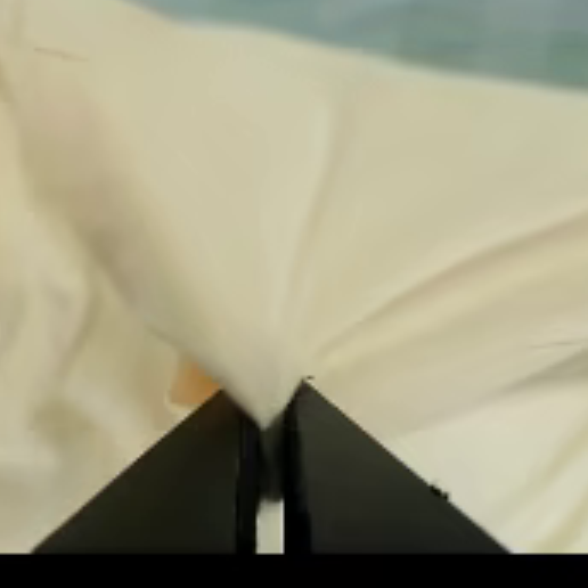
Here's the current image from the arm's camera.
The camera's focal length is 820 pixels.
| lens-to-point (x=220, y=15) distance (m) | 0.248 |
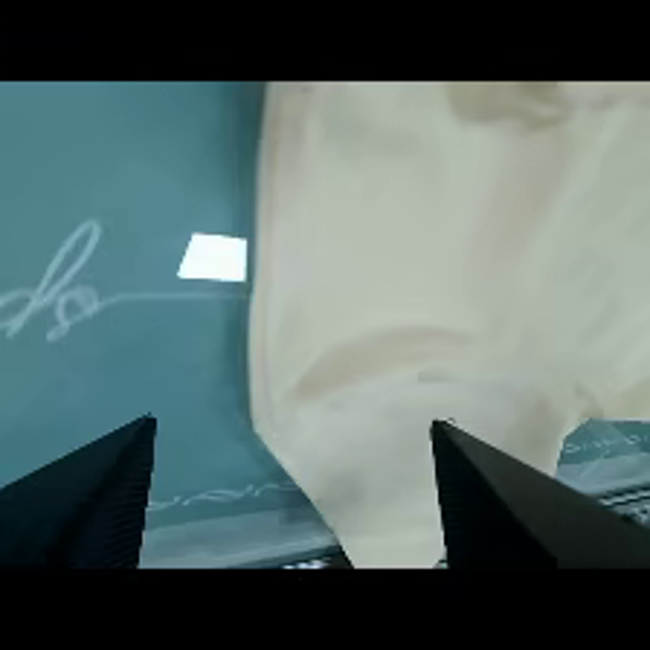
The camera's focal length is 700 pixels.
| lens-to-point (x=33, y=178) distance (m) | 0.182 |
